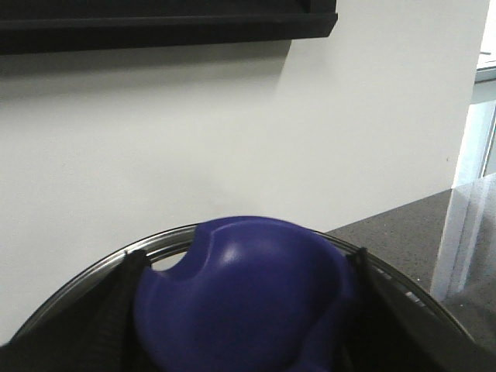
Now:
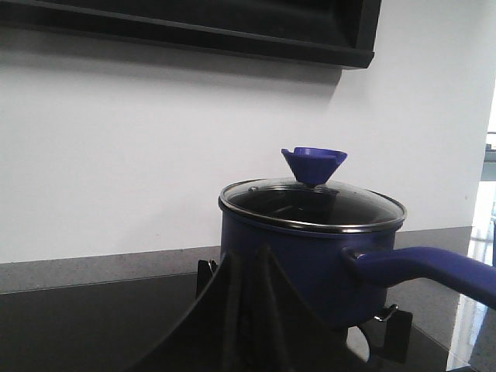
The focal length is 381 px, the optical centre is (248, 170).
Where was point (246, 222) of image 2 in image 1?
out of view
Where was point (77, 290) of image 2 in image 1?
out of view
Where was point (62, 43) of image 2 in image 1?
out of view
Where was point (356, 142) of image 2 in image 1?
[318, 128]
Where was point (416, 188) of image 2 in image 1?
[391, 164]
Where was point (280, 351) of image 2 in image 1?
on the gripper
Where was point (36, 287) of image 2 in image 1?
out of view
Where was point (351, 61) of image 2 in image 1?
[303, 32]
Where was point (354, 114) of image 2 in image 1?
[313, 92]
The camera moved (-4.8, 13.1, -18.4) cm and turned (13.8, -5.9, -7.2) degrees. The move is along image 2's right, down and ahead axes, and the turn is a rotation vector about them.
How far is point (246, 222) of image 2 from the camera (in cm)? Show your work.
Match in image 1: out of view, so can't triangulate
Depth ~ 30.4 cm
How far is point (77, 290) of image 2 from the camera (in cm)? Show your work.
Match in image 1: out of view, so can't triangulate
Depth ~ 45.7 cm
